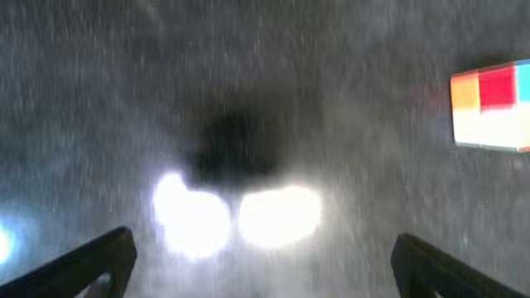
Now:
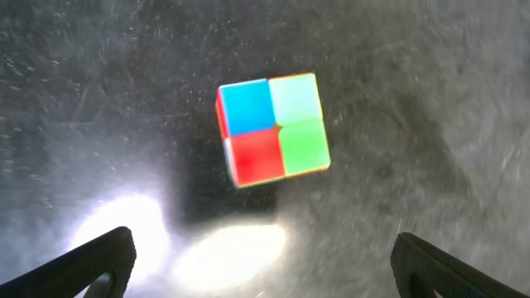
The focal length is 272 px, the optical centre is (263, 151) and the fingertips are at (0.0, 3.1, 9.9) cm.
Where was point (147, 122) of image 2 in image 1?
[396, 93]
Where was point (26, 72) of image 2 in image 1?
[313, 46]
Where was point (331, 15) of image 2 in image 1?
out of view
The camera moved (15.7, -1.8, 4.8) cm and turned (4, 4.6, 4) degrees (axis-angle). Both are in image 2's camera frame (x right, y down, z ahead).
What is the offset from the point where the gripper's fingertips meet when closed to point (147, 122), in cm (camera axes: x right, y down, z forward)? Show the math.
In image 1: (396, 93)
Lens distortion: small
Without the rotation = (396, 93) rotated by (-4, -4.6, -4) degrees = (365, 106)
Parallax in x = 365 − 147 = 218 px
Pixels from centre = 365 − 263 = 102 px
Depth = (focal length × move right − pixels from centre × move ahead) / parallax = (272 × 15.7 − 102 × 4.8) / 218 = (4270.4 − 489.6) / 218 = 3780.8 / 218 = 17.3 cm
Right of the camera = (x − centre x) × depth / focal length = (147 − 263) × 17.3 / 272 = -7.4 cm
Down from the camera = (y − centre y) × depth / focal length = (122 − 151) × 17.3 / 272 = -1.8 cm
From the fingertips = (right, down, depth) − fingertips = (-7.4, -1.8, 17.3) − (0.0, 3.1, 9.9) = (-7.4, -4.9, 7.4) cm
If I closed now, would that point be between the fingertips? no
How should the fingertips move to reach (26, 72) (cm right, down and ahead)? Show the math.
In image 1: (313, 46)
Lens distortion: small
Without the rotation = (313, 46) rotated by (-4, -4.6, -4) degrees = (283, 66)
Parallax in x = 283 − 26 = 257 px
Pixels from centre = 283 − 263 = 20 px
Depth = (focal length × move right − pixels from centre × move ahead) / parallax = (272 × 15.7 − 20 × 4.8) / 257 = (4270.4 − 96) / 257 = 4174.4 / 257 = 16.2 cm
Right of the camera = (x − centre x) × depth / focal length = (26 − 263) × 16.2 / 272 = -14.1 cm
Down from the camera = (y − centre y) × depth / focal length = (72 − 151) × 16.2 / 272 = -4.7 cm
From the fingertips = (right, down, depth) − fingertips = (-14.1, -4.7, 16.2) − (0.0, 3.1, 9.9) = (-14.1, -7.8, 6.3) cm
If I closed now, would that point be between the fingertips? no
